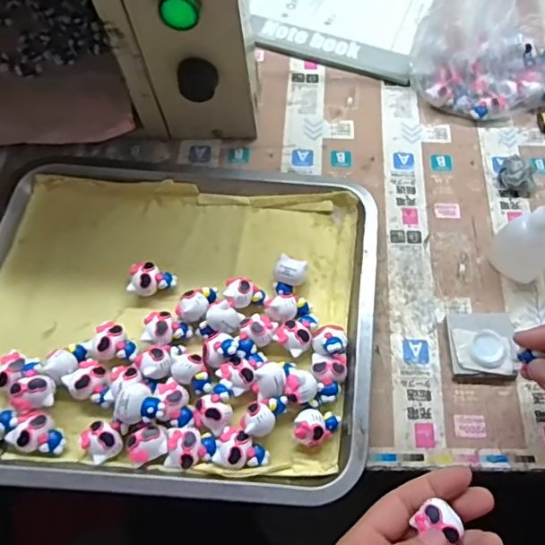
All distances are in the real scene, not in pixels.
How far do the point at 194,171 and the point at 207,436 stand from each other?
0.762 ft

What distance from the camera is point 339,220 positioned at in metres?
0.450

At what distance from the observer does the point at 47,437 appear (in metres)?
0.373

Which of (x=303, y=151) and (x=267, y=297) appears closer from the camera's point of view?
(x=267, y=297)

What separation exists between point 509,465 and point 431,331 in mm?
110

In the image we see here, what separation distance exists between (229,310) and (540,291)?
25.4 centimetres

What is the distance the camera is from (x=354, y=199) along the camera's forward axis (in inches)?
17.47

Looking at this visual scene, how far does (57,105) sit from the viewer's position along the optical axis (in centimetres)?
53.1

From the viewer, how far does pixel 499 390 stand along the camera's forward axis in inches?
14.94

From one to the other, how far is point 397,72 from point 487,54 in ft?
0.296

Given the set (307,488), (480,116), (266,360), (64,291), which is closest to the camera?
(307,488)

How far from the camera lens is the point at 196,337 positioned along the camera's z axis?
41.1 centimetres

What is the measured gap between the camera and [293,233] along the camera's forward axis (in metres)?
0.449

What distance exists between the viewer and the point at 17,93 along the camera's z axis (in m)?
0.537

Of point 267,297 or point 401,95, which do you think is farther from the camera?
point 401,95

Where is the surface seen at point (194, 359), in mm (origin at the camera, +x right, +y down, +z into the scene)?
(-52, 61, 382)

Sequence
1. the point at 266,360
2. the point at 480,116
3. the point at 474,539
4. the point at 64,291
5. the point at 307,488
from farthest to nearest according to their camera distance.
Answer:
the point at 480,116 → the point at 64,291 → the point at 266,360 → the point at 307,488 → the point at 474,539

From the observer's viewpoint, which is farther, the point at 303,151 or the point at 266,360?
the point at 303,151

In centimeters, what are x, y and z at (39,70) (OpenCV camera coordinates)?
(-21.9, -19.5, 54.4)

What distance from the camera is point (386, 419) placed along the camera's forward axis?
374mm

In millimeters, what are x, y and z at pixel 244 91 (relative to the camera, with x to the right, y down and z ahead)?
(-22, -152, 452)

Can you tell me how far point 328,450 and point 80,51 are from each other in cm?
44.5

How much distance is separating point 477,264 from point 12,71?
0.470 meters
